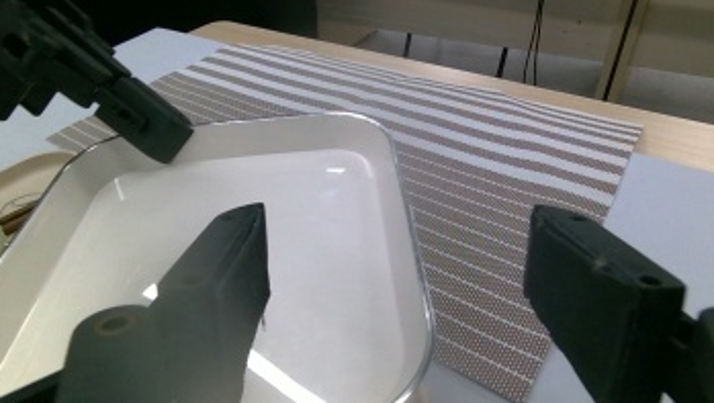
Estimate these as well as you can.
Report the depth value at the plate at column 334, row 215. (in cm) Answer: About 19.9 cm
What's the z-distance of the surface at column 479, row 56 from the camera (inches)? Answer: About 65.1 in
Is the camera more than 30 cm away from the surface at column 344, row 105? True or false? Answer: True
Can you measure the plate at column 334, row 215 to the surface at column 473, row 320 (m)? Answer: About 0.094 m
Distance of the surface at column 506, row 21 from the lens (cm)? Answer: About 139.9 cm
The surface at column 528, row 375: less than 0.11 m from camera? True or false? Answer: False
